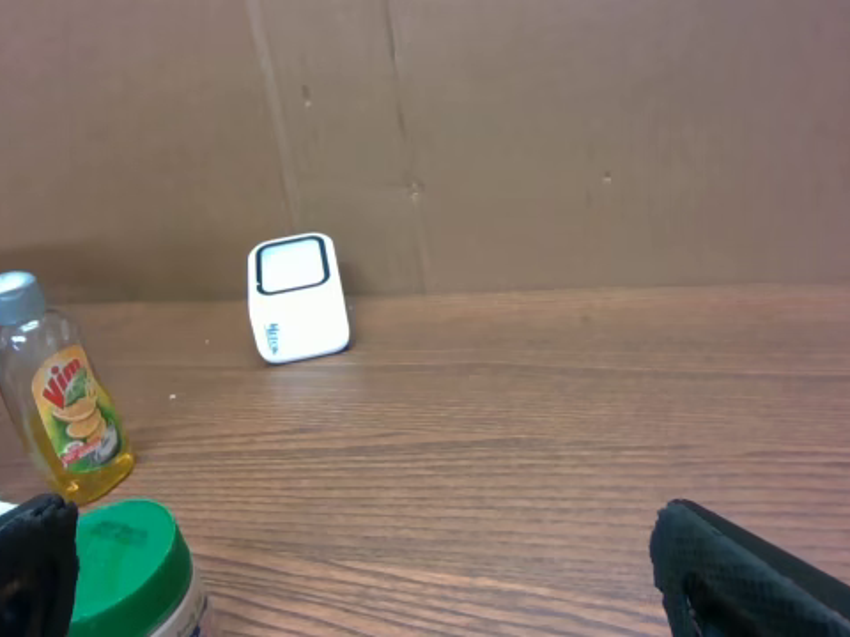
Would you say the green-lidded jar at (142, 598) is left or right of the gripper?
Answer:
Confirmed: left.
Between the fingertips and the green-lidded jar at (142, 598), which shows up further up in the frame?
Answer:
The fingertips are further up in the frame.
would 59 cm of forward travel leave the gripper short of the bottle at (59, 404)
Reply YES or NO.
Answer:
NO
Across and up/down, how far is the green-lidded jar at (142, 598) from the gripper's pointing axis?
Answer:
The gripper should go 3.7 in to the left and 4.9 in down.
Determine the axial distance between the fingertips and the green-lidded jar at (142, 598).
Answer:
Looks like 3.4 in.
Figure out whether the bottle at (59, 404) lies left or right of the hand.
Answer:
The answer is left.
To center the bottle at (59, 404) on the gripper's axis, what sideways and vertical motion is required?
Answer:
To center the bottle at (59, 404) on the tool axis, the gripper moves 8.4 in to the left and 5.5 in down.
